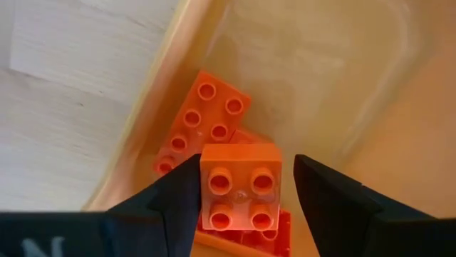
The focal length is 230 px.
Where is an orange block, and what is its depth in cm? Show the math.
Position in the image: (239, 166)
Edge pixels: (241, 144), (241, 229)
Size in pixels = 229 - 144 = 85 px
Physical size: about 3.5 cm
Depth = focal length * physical size / size in pixels = 230 * 3.5 / 85 = 9.5 cm
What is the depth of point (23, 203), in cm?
16.3
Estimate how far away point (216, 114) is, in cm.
12.9
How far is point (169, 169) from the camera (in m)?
0.128
